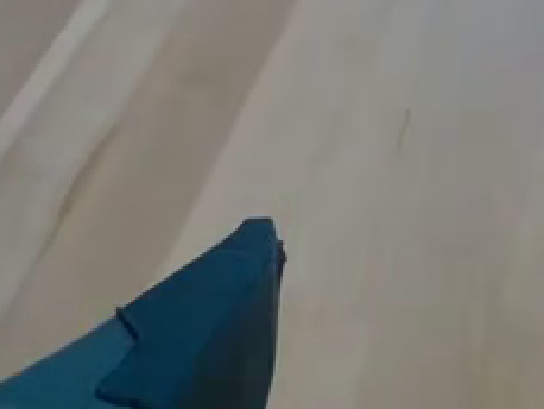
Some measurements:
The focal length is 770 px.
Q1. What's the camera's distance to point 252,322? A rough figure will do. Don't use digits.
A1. four inches

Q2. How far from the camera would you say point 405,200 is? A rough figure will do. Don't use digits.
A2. fourteen inches

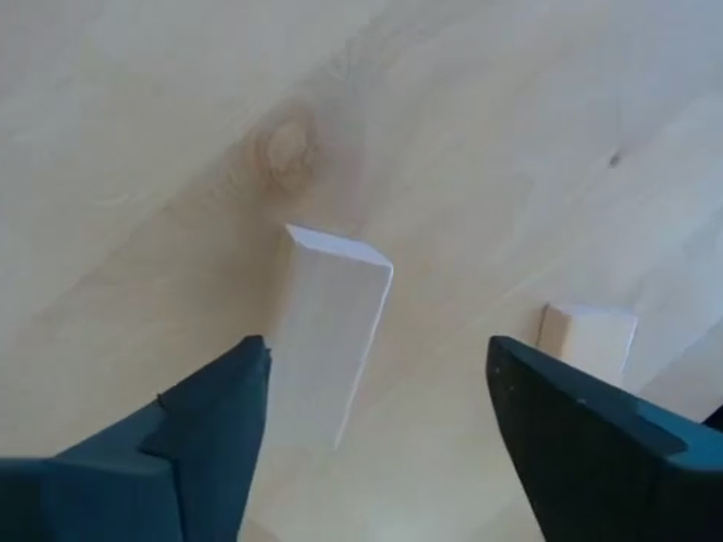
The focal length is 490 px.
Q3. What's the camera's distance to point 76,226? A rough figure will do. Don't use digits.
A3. five inches

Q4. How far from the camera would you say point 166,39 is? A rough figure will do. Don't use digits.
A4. five inches

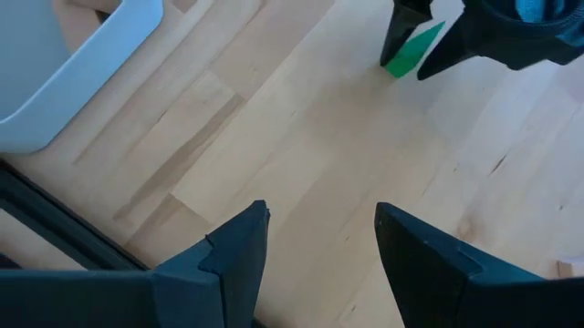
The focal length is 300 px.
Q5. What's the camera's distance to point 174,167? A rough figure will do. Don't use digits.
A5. ten inches

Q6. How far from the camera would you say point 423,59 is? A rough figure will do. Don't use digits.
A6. twelve inches

